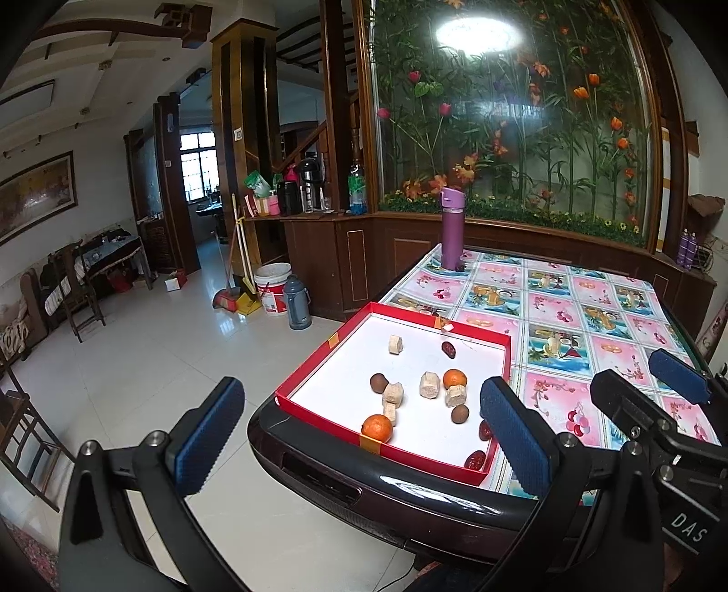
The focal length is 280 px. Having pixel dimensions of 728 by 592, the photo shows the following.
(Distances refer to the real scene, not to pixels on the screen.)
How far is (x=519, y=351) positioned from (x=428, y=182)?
4.277 feet

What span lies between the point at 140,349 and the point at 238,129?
1.879 meters

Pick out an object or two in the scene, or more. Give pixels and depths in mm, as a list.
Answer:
- grey flask (297, 303): 1814 mm
- red tray (319, 417): 291 mm
- white bucket (272, 289): 1974 mm
- purple bottle (452, 232): 697 mm

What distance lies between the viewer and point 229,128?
177.6 cm

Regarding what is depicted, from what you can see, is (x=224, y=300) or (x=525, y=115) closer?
(x=525, y=115)

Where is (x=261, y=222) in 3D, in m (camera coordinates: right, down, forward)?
(-0.797, -0.620, 2.087)

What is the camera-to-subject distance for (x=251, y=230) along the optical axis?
205.8 centimetres

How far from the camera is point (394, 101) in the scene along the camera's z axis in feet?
4.434

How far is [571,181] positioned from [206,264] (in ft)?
13.345

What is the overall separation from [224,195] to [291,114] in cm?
362.6

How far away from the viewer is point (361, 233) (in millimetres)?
1694

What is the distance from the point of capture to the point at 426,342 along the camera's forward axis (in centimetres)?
44.8

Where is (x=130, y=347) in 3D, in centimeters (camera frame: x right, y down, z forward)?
(-189.4, 38.9, 170.4)

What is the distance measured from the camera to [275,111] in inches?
74.17

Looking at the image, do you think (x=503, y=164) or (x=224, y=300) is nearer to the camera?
(x=503, y=164)

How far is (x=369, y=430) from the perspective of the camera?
0.886 ft

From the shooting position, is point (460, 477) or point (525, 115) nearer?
point (460, 477)

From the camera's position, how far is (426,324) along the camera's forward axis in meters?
0.474
